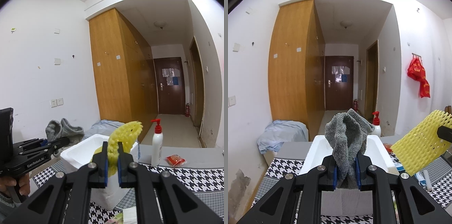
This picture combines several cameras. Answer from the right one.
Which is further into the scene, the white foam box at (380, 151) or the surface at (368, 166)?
The white foam box at (380, 151)
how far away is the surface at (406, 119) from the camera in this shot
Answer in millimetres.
~1388mm
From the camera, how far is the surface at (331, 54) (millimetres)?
~3507mm
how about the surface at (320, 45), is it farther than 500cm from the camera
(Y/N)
N
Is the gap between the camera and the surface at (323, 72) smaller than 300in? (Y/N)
Y
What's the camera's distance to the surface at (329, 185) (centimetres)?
~6.2cm
